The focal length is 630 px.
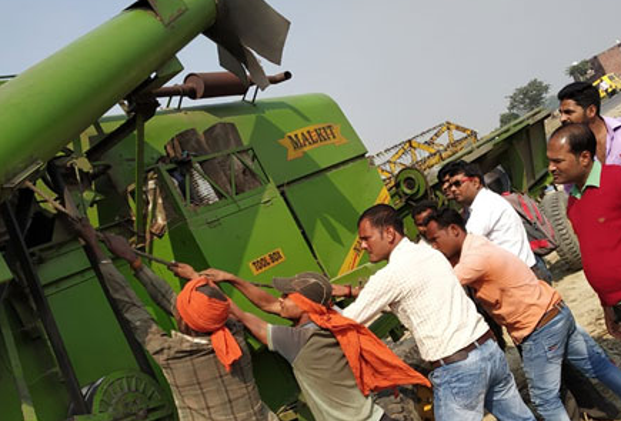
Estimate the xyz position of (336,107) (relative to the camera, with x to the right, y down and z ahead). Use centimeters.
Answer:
(26, -106, 652)

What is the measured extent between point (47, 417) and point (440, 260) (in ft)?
7.81

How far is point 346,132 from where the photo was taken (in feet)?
20.9

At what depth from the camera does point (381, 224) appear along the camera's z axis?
3562mm

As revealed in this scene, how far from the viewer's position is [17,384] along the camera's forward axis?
3.05 m

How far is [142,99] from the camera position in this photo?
4027 millimetres

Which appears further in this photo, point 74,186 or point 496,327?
point 496,327

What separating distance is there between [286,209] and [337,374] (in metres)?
1.79

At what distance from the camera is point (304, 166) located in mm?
5595

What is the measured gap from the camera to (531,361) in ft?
12.8

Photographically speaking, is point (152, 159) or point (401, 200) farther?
point (401, 200)

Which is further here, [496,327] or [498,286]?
[496,327]

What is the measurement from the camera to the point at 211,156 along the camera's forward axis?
4707 millimetres

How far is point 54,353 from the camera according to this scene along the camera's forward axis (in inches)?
134

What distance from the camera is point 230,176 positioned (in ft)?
15.6

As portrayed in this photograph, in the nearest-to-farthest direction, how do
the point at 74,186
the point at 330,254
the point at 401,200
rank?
the point at 74,186
the point at 330,254
the point at 401,200

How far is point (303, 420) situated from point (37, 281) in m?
1.94

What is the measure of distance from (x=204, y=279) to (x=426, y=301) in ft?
4.02

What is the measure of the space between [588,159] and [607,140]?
1.26 metres

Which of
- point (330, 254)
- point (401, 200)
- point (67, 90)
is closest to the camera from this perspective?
point (67, 90)

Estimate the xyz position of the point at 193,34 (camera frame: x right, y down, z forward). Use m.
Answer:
(-0.80, -1.19, 4.30)

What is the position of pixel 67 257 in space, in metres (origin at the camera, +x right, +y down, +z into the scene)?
(-1.50, 0.29, 3.85)

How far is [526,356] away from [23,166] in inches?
121
